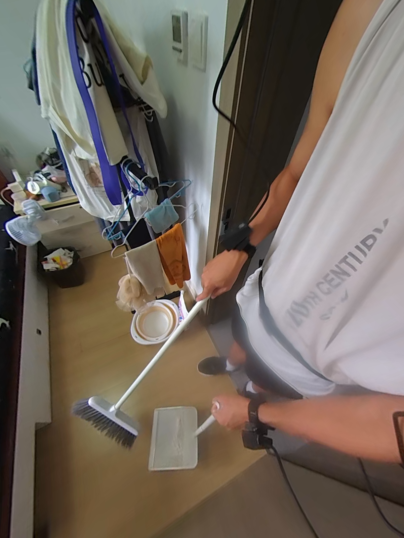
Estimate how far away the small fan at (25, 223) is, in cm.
122.0
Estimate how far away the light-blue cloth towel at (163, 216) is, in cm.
83.0
